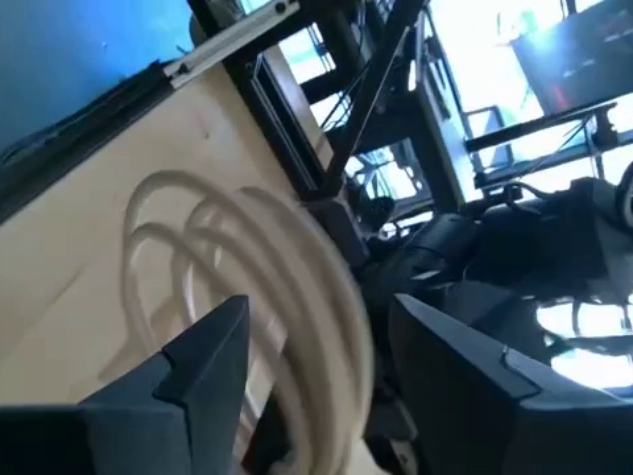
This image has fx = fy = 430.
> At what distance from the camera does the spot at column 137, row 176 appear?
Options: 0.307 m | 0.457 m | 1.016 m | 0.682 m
0.307 m
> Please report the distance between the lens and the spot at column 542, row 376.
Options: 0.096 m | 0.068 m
0.068 m
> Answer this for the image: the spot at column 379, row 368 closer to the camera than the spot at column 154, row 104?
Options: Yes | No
Yes
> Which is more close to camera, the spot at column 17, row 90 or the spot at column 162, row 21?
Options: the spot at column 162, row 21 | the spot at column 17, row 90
the spot at column 17, row 90
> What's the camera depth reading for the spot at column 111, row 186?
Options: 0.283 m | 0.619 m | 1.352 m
0.283 m
